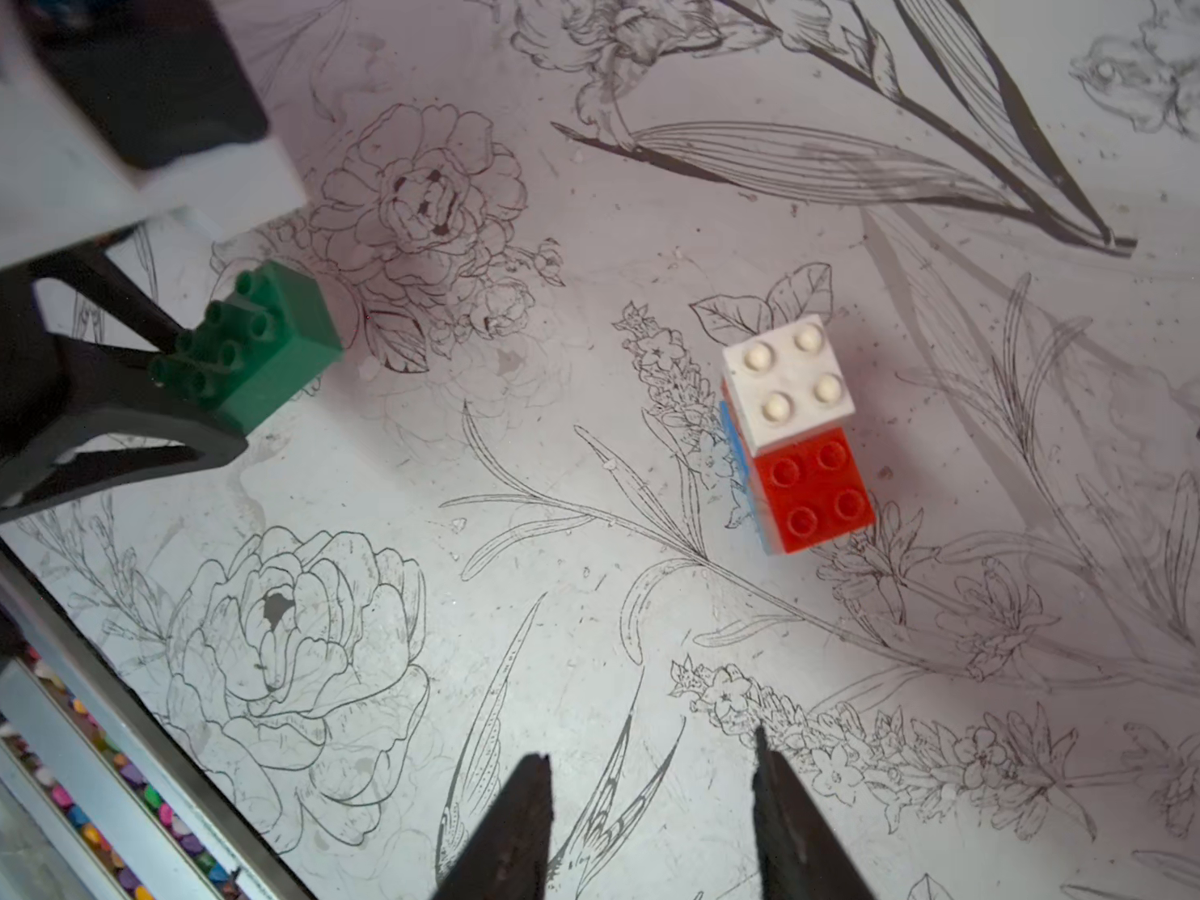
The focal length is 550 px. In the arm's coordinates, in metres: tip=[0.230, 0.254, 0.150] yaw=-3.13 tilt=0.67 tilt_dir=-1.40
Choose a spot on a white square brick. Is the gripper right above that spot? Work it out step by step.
White square brick: pixel (790, 399)
Where the gripper would land: (695, 670)
Error right in the image: about 0.034 m
Error up in the image: about 0.085 m
Image right, in the arm's axes = (cos(yaw), sin(yaw)) = (cos(-3.13), sin(-3.13)) = (-1.000, -0.012)
Image up, in the arm's axes = (-sin(yaw), cos(yaw)) = (0.012, -1.000)
Move = error right * image right + error up * image up = 0.034 * (-1.000, -0.012) + 0.085 * (0.012, -1.000) = (-0.033, -0.085) m
Target = tip + move = (0.230, 0.254) + (-0.033, -0.085) = (0.197, 0.169) m
Length of the move = sqrt((-0.033)^2 + (-0.085)^2) = 0.091 m
Lined up (within 0.02 m)? 0.091 >= 0.02, so no
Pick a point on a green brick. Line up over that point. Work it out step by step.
Green brick: pixel (262, 345)
Where the gripper would land: (695, 670)
Error right in the image: about -0.141 m
Error up in the image: about 0.106 m
Image right, in the arm's axes = (cos(yaw), sin(yaw)) = (cos(-3.13), sin(-3.13)) = (-1.000, -0.012)
Image up, in the arm's axes = (-sin(yaw), cos(yaw)) = (0.012, -1.000)
Move = error right * image right + error up * image up = -0.141 * (-1.000, -0.012) + 0.106 * (0.012, -1.000) = (0.142, -0.104) m
Target = tip + move = (0.230, 0.254) + (0.142, -0.104) = (0.372, 0.150) m
Length of the move = sqrt(0.142^2 + (-0.104)^2) = 0.176 m
Already lined up (within 0.02 m)? 0.176 >= 0.02, so no
